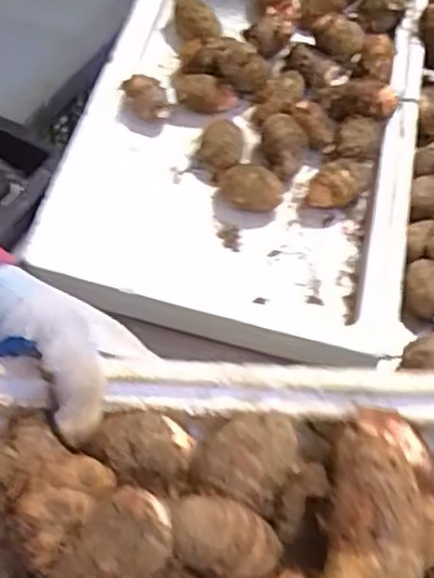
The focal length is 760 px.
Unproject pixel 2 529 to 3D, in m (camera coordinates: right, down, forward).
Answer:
(-0.098, 0.109, 0.353)

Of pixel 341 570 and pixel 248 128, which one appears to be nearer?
pixel 341 570

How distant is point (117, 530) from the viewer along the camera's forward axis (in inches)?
12.42

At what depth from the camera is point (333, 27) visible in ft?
2.50

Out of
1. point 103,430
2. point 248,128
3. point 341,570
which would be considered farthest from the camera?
point 248,128

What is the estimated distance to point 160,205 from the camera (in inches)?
27.62

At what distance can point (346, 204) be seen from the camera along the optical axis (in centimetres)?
70.9

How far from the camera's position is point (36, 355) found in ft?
1.31

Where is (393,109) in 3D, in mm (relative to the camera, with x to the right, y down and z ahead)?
(171, -174, 741)

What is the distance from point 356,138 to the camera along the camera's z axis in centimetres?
71.7

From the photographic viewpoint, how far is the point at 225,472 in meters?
0.37

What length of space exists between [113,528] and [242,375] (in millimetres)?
116

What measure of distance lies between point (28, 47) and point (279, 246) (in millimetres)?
616

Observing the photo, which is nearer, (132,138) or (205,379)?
(205,379)

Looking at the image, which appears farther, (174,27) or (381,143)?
(174,27)

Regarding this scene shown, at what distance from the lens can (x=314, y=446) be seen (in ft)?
1.34

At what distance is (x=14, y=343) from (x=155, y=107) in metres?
0.39

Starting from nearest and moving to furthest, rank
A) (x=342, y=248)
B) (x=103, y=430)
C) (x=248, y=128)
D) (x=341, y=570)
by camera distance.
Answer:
(x=341, y=570) → (x=103, y=430) → (x=342, y=248) → (x=248, y=128)

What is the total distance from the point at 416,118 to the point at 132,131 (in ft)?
0.91

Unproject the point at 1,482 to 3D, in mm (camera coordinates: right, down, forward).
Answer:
(-96, 86, 342)

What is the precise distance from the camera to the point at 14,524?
13.14 inches

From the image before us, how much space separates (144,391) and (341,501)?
0.392ft

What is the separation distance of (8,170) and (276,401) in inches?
15.85
